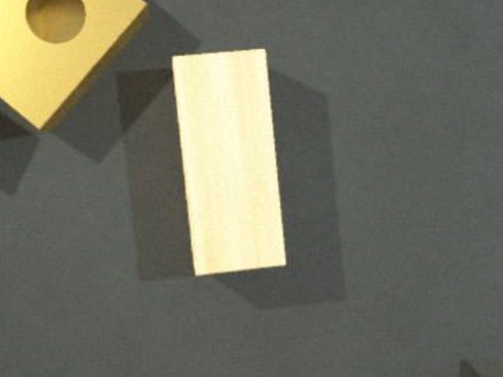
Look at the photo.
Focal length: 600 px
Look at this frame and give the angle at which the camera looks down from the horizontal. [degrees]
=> ~82°
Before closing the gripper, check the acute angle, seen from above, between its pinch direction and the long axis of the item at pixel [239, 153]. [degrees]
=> ~86°
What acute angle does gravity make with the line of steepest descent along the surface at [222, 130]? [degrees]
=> ~90°
